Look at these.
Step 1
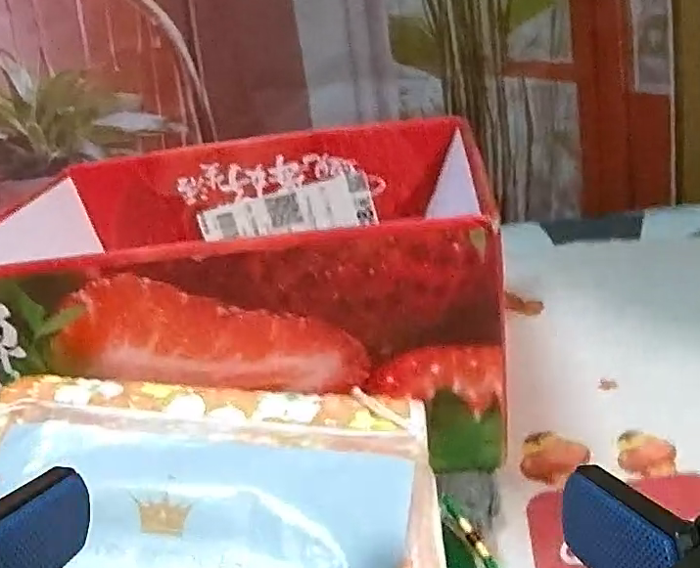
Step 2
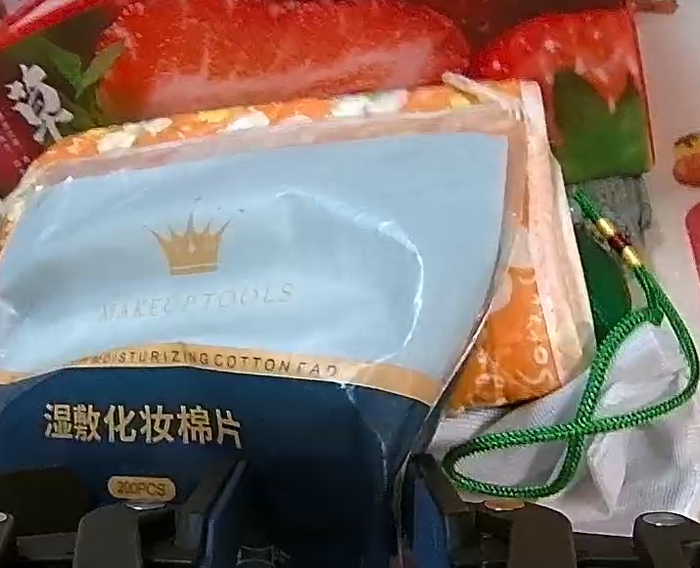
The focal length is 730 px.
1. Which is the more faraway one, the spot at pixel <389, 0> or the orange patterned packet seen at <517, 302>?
the spot at pixel <389, 0>
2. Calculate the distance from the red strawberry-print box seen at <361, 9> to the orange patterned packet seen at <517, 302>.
about 14.7 centimeters
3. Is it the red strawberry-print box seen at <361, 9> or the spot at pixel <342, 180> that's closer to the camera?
the spot at pixel <342, 180>
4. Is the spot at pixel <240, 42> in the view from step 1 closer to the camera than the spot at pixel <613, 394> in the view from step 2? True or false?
false
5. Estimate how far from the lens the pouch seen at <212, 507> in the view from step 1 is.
about 25.8 centimeters
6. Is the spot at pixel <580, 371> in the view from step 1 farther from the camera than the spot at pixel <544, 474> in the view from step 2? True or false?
true
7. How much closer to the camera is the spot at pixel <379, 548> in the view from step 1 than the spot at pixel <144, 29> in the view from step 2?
4.6 centimeters
